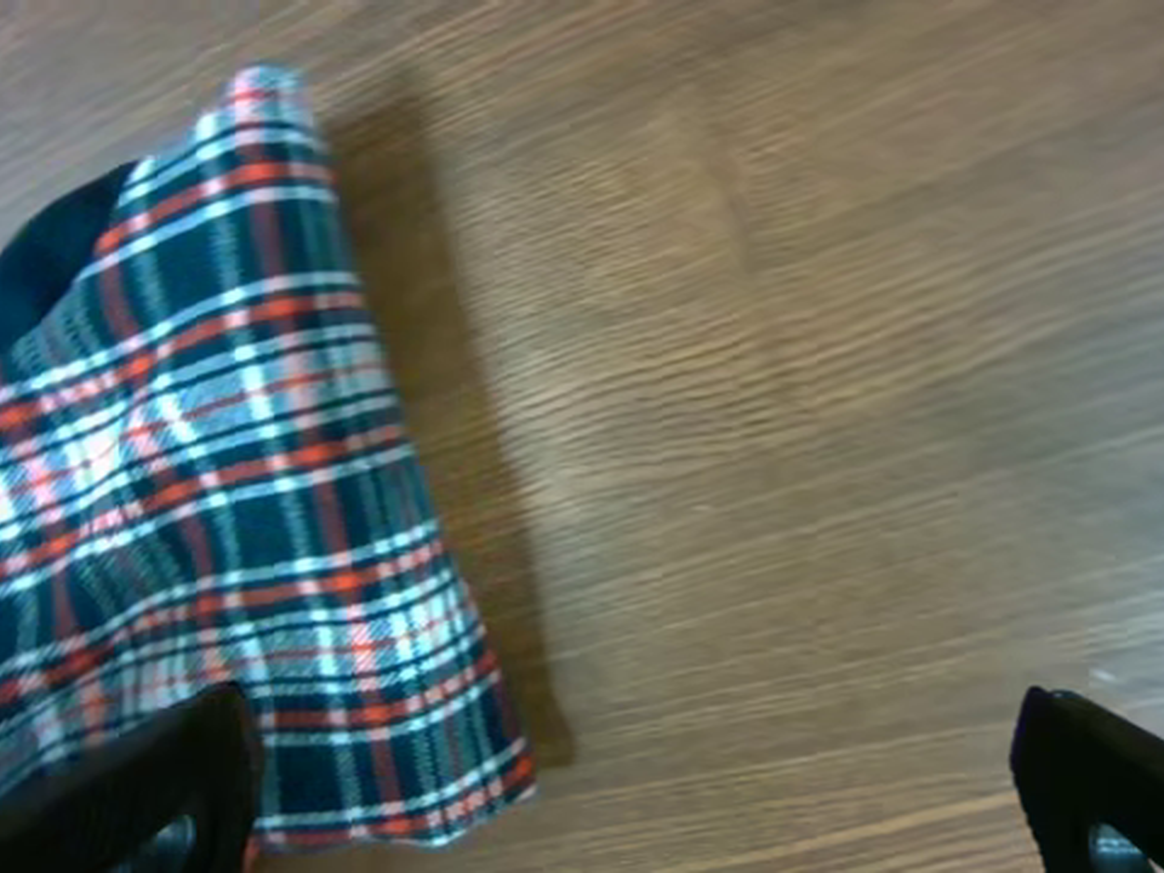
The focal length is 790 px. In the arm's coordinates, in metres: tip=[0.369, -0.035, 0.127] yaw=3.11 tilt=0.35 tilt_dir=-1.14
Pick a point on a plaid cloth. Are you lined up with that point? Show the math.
Plaid cloth: at (163, 532)
Where the gripper would land: (731, 499)
Gap right in the image ~ -0.163 m
Gap up in the image ~ -0.011 m
Image right, in the arm's axes = (cos(yaw), sin(yaw)) = (cos(3.11), sin(3.11)) = (-1.000, 0.032)
Image up, in the arm's axes = (-sin(yaw), cos(yaw)) = (-0.032, -1.000)
Move = gap right * image right + gap up * image up = -0.163 * (-1.000, 0.032) + (-0.011) * (-0.032, -1.000) = (0.163, 0.006) m
Target = tip + move = (0.369, -0.035) + (0.163, 0.006) = (0.532, -0.029) m
Distance to move = sqrt(0.163**2 + 0.006**2) = 0.163 m
Lined up (within 0.02 m)? 0.163 >= 0.02, so no
